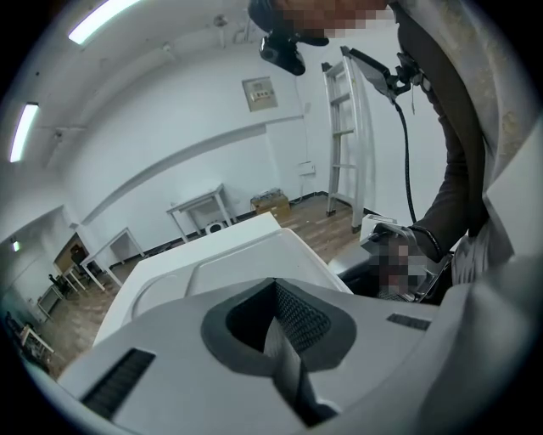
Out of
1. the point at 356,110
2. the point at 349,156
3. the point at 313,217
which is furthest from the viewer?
the point at 313,217

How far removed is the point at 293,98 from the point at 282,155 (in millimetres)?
994

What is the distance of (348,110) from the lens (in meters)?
1.072

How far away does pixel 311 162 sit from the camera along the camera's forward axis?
82.41 inches

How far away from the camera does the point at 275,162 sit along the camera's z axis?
2.055 meters

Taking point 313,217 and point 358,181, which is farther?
point 313,217

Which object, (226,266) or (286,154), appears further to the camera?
(286,154)

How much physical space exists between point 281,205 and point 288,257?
6.160ft

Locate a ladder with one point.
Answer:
[344,127]

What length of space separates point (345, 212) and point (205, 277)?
1.854 m

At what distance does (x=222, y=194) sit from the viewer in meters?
2.093

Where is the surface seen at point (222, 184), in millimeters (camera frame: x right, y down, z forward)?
(-852, -501, 2029)

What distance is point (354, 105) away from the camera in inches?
31.45

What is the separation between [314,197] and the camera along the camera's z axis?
2.362 meters

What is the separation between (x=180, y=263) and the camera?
0.318 m

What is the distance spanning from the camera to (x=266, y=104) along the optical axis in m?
1.638

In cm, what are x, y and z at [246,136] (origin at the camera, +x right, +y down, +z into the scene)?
(-43.6, -124.6, 183.4)

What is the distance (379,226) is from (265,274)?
0.211 m

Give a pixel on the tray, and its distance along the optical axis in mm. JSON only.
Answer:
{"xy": [246, 259], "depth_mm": 279}
